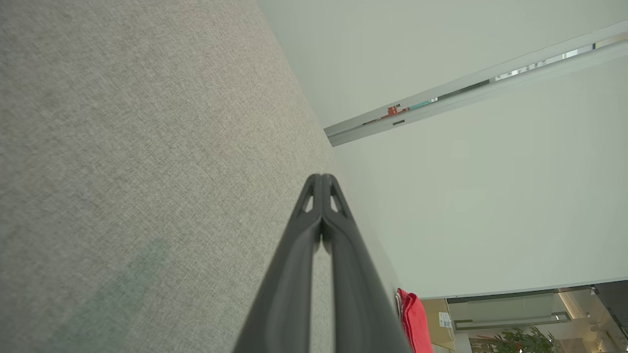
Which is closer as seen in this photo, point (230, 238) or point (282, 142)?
point (230, 238)

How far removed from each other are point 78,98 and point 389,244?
1.076 metres

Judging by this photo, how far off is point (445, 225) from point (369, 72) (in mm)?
649

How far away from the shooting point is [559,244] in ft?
2.802

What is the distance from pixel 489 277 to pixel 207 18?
134.4 centimetres

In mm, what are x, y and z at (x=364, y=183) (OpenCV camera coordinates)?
(185, 55, 870)

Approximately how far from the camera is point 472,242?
93.1cm

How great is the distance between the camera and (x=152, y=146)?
0.149 meters

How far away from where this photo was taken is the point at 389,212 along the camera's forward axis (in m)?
0.924

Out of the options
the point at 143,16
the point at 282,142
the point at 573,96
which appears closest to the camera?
the point at 143,16

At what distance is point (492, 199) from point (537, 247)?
0.326 meters

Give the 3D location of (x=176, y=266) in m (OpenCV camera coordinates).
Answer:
(-0.084, 0.061, 0.144)

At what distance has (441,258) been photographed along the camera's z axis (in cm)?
101.6

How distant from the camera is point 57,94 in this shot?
113 mm

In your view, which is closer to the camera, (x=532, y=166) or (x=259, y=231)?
(x=259, y=231)

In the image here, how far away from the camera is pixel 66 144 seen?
112 mm

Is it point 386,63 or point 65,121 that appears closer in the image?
point 65,121

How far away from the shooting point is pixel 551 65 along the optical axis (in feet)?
1.841

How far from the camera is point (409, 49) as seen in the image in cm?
60.8

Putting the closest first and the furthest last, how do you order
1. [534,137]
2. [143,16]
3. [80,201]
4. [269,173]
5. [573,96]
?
[80,201], [143,16], [269,173], [573,96], [534,137]

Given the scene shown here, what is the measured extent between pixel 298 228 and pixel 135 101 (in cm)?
14.5

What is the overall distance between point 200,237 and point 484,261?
118.9 centimetres

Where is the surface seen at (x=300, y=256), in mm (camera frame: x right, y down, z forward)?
(-4, 23, 63)
